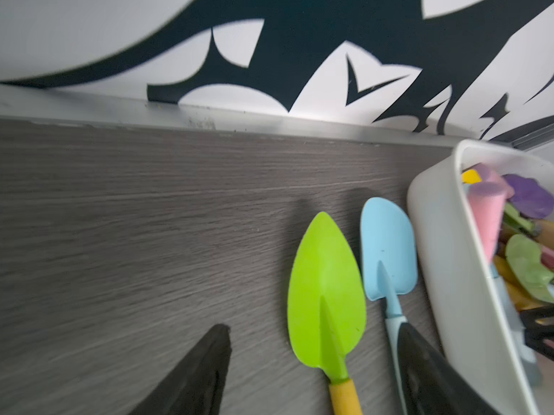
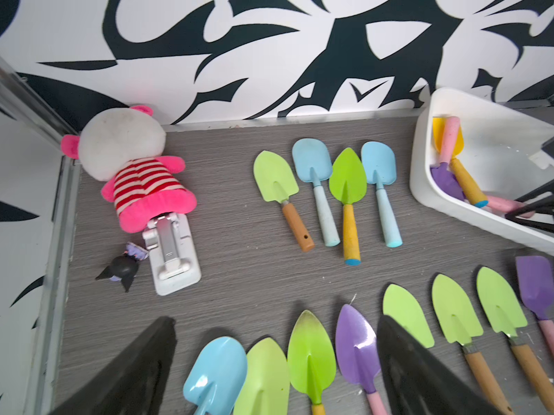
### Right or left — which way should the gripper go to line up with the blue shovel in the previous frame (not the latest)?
Right

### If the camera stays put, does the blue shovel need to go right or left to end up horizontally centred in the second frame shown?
Left

